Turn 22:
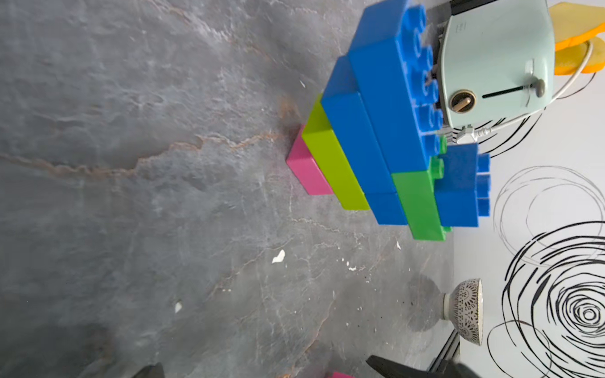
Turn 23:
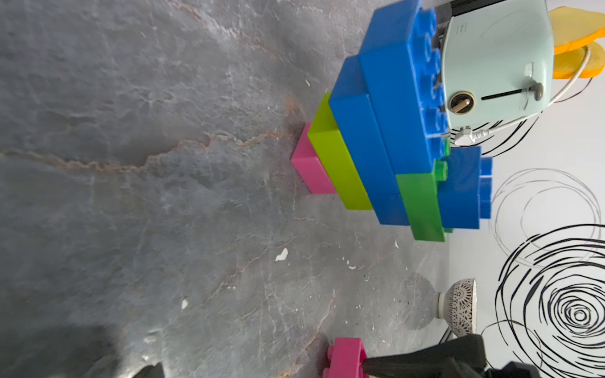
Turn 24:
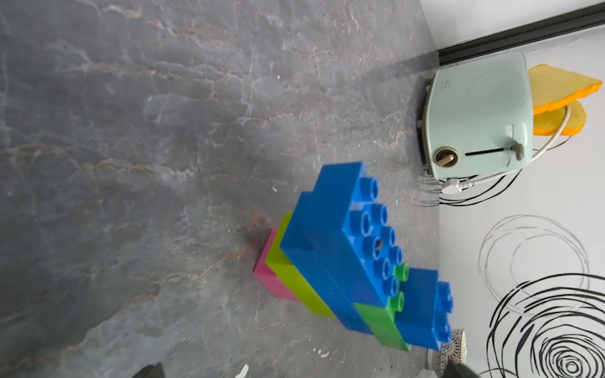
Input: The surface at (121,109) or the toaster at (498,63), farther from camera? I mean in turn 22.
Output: toaster at (498,63)
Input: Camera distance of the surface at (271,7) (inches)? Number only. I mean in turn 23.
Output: 6.7
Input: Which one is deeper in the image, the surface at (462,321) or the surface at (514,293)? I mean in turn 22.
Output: surface at (514,293)
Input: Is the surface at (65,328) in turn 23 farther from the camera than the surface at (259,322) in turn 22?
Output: no
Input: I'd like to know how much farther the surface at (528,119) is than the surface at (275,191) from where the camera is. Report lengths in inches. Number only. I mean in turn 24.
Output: 9.9
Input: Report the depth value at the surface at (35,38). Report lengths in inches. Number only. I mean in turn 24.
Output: 3.9
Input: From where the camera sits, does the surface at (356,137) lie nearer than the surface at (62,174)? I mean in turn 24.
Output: no
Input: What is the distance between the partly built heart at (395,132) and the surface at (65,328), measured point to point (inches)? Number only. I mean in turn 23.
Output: 5.4
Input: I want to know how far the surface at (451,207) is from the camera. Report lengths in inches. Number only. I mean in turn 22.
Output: 6.2
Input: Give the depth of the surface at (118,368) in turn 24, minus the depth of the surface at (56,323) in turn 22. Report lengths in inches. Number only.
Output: 1.1
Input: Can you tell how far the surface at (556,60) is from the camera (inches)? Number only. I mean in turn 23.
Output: 19.9
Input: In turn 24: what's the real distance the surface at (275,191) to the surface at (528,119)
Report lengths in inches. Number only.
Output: 17.5
